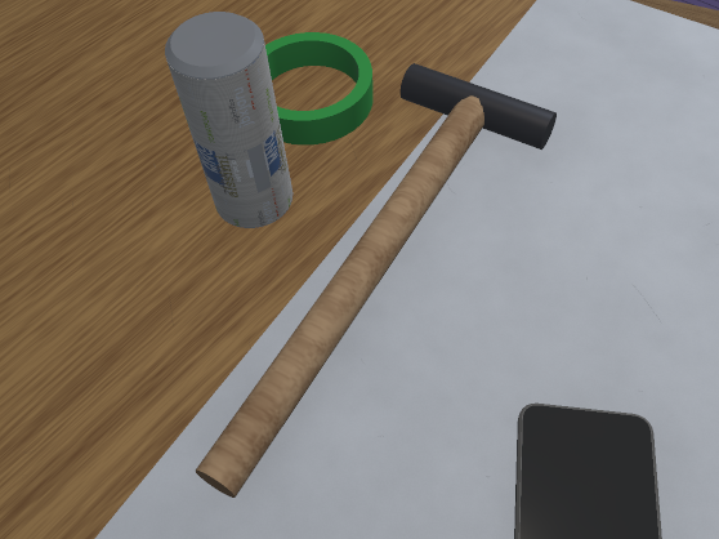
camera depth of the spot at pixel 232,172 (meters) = 0.439
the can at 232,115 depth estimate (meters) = 0.403
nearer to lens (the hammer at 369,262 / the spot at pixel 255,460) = spot at pixel 255,460
